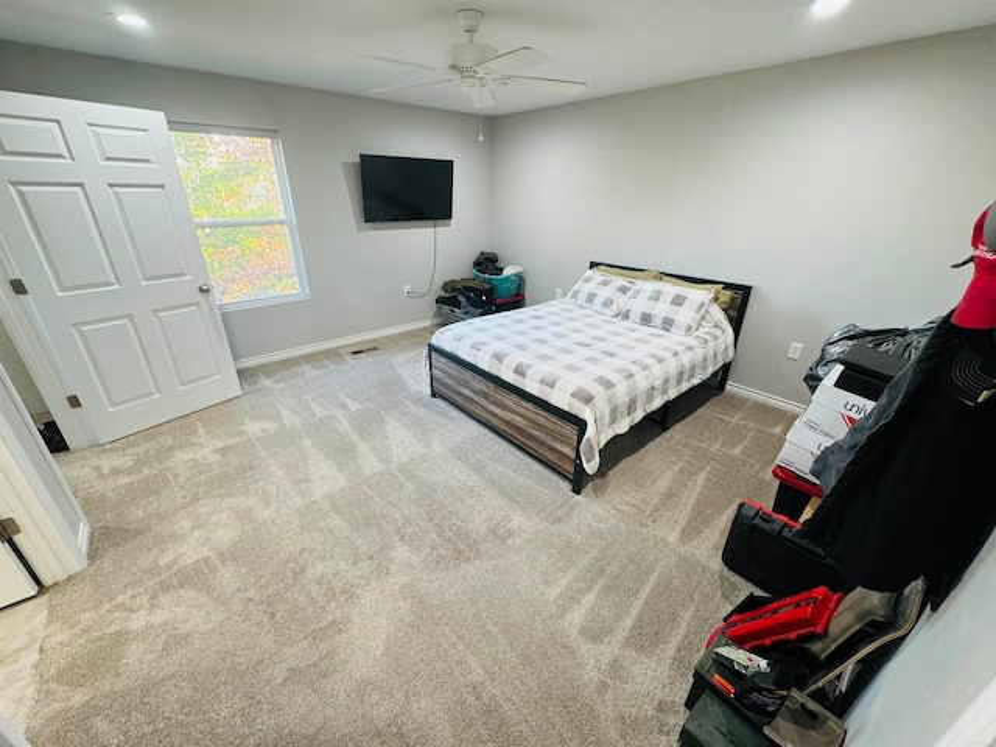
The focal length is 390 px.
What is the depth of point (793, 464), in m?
1.66
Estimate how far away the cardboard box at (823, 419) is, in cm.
156.2
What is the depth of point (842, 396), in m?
1.53
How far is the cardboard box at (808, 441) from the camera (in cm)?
161.2
